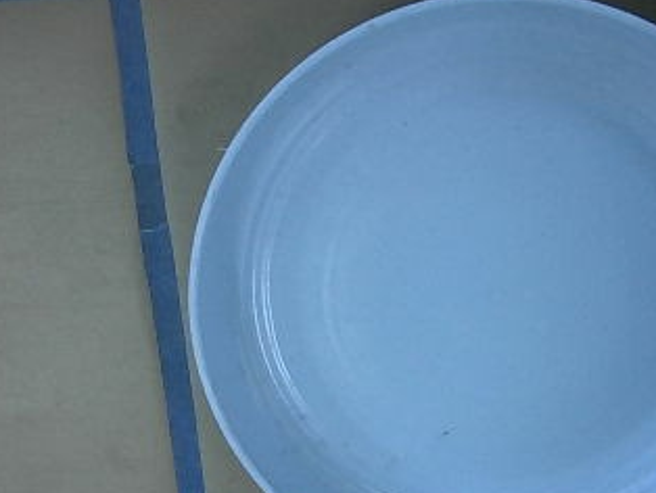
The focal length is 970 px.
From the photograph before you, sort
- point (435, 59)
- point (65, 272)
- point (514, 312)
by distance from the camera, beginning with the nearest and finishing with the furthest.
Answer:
point (435, 59), point (514, 312), point (65, 272)

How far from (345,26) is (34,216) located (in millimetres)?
126

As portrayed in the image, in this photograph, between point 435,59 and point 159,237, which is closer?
point 435,59

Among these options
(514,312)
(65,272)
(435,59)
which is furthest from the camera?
(65,272)

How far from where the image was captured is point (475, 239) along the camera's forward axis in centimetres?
32.0

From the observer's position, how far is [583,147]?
1.009 feet

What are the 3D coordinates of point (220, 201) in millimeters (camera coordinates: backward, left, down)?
(-312, 34, -14)

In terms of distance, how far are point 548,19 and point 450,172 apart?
59 mm

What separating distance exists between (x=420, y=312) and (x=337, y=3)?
10.6 cm

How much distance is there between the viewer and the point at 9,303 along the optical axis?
352 mm

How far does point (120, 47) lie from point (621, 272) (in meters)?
0.182

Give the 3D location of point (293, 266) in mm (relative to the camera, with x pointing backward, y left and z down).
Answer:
(-327, 11, 7)

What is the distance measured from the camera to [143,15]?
321 mm

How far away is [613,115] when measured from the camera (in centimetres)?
30.3

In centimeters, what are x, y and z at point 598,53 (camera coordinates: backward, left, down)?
(-29.1, -8.3, -6.0)

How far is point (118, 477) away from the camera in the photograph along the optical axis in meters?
0.363

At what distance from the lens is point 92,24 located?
0.323 m

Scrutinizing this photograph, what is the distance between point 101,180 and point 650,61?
18.5cm

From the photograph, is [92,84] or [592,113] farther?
[92,84]

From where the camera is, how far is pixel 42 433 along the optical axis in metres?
0.363

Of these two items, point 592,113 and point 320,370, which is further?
point 320,370

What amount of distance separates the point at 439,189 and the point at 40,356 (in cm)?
15.5

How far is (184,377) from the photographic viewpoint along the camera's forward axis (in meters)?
0.350
